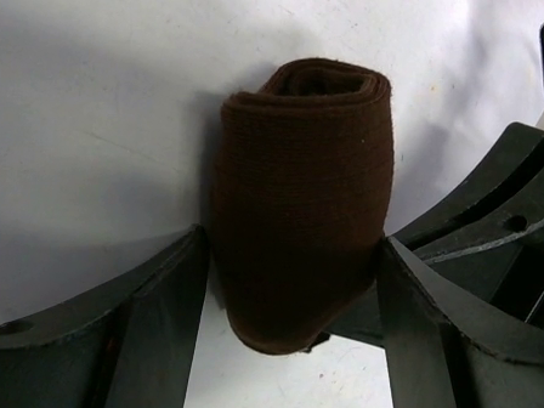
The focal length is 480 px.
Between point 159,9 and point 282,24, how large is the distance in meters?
0.044

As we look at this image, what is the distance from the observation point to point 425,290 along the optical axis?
0.311ft

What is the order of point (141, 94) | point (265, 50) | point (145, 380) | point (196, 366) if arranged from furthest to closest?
point (196, 366) > point (265, 50) > point (141, 94) > point (145, 380)

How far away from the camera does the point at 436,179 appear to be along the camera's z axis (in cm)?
26.4

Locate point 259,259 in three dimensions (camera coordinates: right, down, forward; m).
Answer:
(-0.003, 0.016, 0.140)

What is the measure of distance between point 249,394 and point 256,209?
4.12 inches

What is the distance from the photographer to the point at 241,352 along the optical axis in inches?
7.45

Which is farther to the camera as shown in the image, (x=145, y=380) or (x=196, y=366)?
(x=196, y=366)

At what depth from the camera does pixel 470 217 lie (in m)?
0.180

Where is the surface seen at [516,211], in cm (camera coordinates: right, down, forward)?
(8.9, 0.3, 16.6)

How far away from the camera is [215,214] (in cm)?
14.3

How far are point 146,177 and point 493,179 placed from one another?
0.435 ft

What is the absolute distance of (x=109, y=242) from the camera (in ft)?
0.440

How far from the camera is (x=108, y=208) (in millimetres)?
130

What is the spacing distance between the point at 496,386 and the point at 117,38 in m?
0.109

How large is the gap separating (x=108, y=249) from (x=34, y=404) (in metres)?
0.075

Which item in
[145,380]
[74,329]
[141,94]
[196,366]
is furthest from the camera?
[196,366]

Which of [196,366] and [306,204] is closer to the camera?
[306,204]

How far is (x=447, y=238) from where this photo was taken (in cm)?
17.0

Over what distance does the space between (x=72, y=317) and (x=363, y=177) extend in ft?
0.261

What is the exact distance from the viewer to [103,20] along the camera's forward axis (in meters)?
0.114

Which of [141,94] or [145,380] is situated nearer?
[145,380]

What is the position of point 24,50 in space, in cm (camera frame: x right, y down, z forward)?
(-5.3, -3.3, 10.5)
